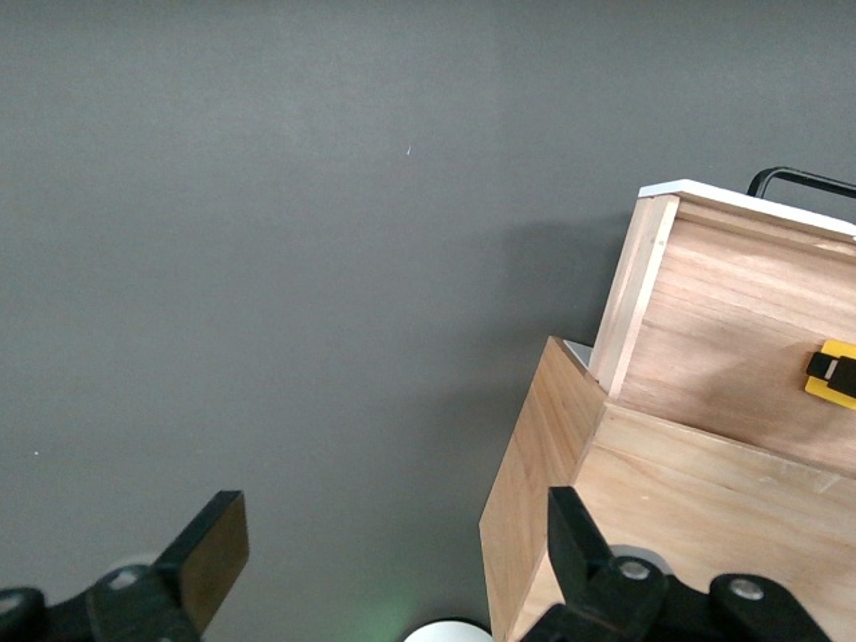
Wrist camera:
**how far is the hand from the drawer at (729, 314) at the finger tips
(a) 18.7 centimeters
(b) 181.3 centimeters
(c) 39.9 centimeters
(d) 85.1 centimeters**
c

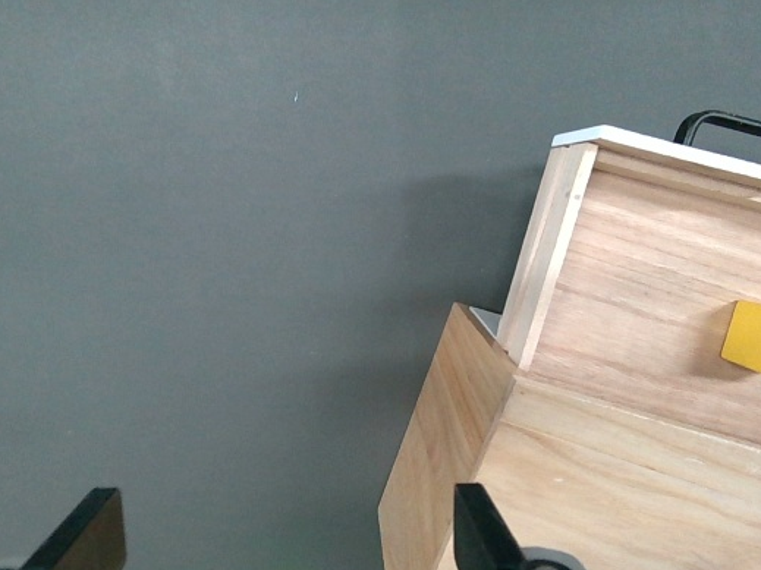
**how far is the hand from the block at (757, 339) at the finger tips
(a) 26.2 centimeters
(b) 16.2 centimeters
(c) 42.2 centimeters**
c

